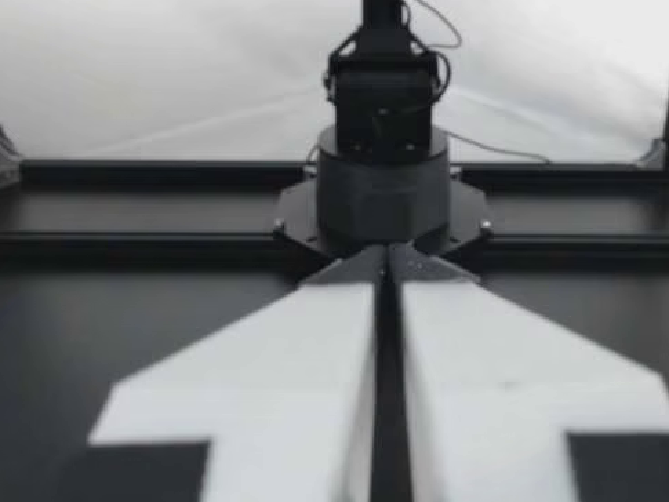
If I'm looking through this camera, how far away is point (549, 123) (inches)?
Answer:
I'd say 41.3 inches.
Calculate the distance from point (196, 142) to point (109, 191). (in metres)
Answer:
I get 0.146 metres.
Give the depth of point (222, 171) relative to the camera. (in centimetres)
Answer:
Its depth is about 93.9 centimetres.
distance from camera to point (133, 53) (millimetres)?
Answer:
1012 millimetres.
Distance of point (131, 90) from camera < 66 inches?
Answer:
Yes
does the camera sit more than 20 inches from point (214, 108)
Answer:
Yes
